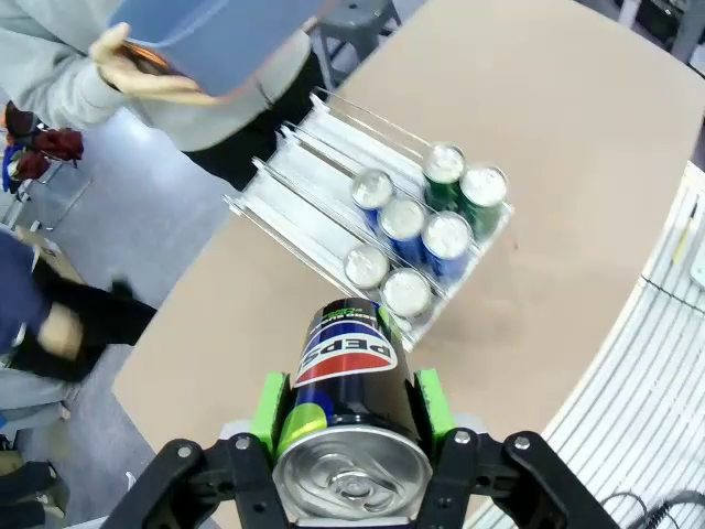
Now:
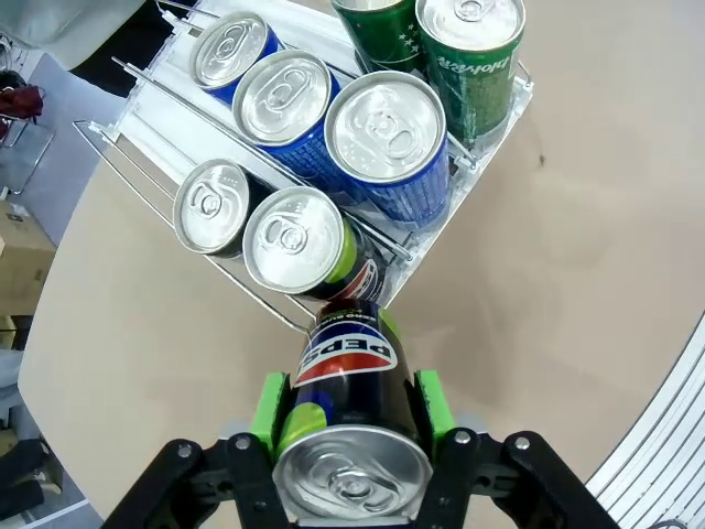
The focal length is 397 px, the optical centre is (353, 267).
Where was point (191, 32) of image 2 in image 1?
[300, 145]
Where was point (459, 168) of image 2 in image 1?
[471, 250]
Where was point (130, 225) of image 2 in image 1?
[255, 270]
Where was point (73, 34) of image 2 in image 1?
[198, 121]
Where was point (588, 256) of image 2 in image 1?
[541, 298]
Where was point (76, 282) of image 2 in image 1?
[200, 307]
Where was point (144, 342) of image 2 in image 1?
[263, 348]
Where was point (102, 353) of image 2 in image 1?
[221, 357]
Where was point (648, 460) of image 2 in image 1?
[599, 444]
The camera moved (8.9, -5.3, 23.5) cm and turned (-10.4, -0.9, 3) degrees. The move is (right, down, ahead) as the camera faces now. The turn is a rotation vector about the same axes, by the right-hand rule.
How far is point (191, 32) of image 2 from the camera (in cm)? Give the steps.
Same point in image 1: (300, 145)
Lens distortion: too large to triangulate
Depth by eye ~ 36.6 cm
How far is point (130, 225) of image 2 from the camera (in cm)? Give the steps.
Same point in image 1: (255, 270)
Lens distortion: too large to triangulate
Depth by eye ~ 37.2 cm
